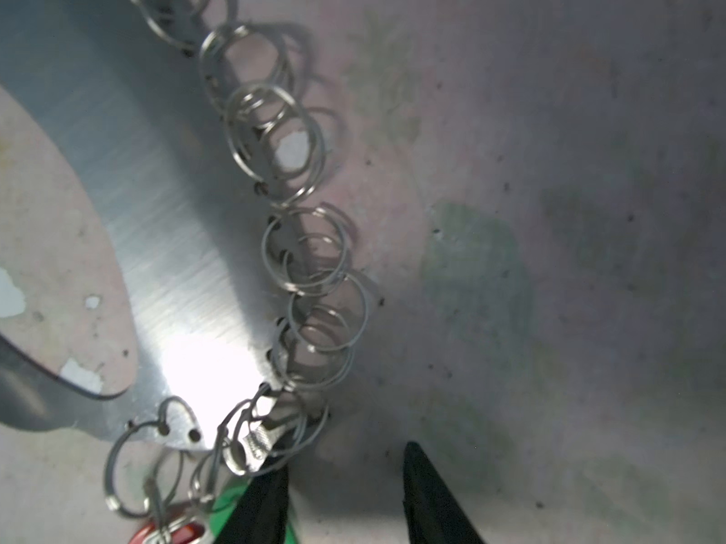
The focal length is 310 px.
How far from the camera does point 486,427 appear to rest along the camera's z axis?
0.321 feet

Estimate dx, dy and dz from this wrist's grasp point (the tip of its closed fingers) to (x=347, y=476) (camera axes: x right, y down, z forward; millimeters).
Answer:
(2, 7, 4)

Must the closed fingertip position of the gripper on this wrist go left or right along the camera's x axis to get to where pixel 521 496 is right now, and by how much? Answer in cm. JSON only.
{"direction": "right", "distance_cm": 5.8}

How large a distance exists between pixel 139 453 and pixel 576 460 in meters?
0.14

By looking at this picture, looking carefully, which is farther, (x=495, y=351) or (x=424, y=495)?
(x=495, y=351)

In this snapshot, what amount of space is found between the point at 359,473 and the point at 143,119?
0.12 metres

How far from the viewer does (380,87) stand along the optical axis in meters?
0.09

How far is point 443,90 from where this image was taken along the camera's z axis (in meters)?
0.09

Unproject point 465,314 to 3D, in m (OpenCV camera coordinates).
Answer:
(0.031, 0.012, 0.095)

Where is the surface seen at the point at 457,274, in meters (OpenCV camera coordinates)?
(0.028, 0.001, 0.094)

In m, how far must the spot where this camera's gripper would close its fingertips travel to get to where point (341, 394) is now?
0.02

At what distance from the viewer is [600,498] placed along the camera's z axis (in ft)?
0.34

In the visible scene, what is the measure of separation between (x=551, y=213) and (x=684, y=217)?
0.128 feet

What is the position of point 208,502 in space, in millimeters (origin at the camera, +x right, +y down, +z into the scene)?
(-51, 70, 93)

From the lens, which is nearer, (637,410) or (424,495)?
(424,495)

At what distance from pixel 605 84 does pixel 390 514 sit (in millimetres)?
137

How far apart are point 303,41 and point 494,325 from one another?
0.09 meters

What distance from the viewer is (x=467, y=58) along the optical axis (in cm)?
9.0

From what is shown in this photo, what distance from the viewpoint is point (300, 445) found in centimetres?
9.4

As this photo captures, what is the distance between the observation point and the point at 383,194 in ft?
0.30

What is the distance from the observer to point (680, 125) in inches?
3.76

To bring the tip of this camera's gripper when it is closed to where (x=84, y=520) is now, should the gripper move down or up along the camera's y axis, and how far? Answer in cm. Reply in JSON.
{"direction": "down", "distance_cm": 2.2}

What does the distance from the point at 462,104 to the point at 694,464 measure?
0.13 metres

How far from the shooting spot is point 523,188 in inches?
3.69
